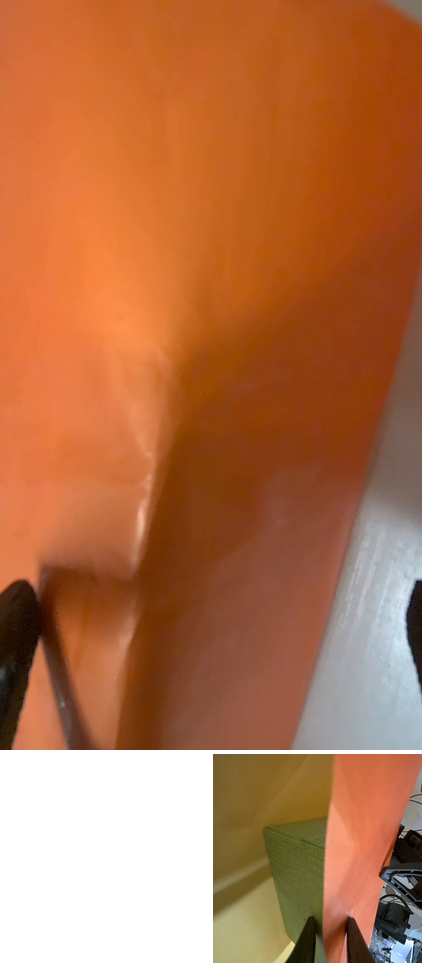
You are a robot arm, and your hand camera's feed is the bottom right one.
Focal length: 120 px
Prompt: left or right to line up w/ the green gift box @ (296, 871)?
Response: left

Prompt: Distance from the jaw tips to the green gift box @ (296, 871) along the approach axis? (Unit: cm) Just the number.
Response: 0.6

